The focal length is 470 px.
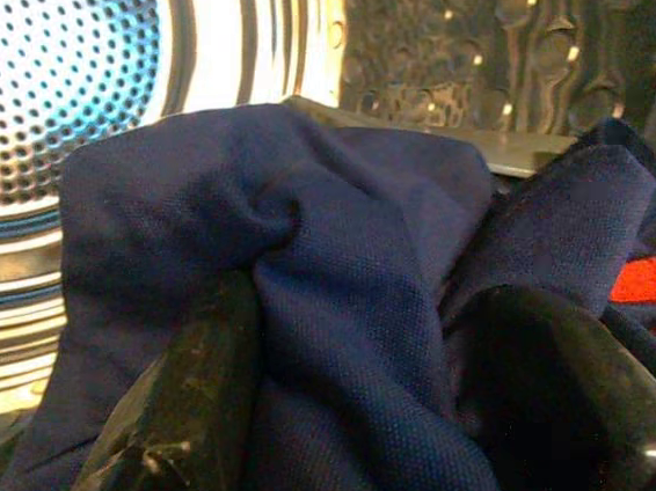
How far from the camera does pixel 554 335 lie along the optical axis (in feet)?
0.236

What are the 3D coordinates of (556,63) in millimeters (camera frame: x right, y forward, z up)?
(128, 264, 102)

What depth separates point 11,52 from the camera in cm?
41.9

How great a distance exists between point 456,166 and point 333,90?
40.5 cm

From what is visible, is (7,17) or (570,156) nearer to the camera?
(570,156)

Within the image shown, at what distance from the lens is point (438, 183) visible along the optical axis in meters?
0.121

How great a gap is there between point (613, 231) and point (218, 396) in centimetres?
8.4

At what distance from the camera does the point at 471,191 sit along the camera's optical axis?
12.1cm

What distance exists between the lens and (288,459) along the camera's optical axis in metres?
0.070

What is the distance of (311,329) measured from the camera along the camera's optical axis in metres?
0.078

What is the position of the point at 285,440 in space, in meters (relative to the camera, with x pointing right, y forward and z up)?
(-0.006, 0.072, -0.030)

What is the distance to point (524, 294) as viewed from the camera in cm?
8.2

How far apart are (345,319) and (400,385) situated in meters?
0.014

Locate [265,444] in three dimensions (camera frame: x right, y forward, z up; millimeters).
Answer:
(-10, 73, -31)

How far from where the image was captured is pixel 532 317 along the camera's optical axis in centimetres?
7.7

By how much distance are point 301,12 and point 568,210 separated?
0.440 m

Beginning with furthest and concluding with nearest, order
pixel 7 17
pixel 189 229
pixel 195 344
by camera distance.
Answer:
1. pixel 7 17
2. pixel 189 229
3. pixel 195 344

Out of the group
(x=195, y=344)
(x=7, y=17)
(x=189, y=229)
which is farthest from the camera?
(x=7, y=17)

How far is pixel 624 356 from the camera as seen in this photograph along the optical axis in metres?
0.068

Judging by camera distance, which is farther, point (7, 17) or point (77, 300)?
point (7, 17)

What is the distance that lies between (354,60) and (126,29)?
0.218 meters

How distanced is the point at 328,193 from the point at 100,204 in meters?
0.045

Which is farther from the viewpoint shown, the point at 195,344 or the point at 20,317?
the point at 20,317
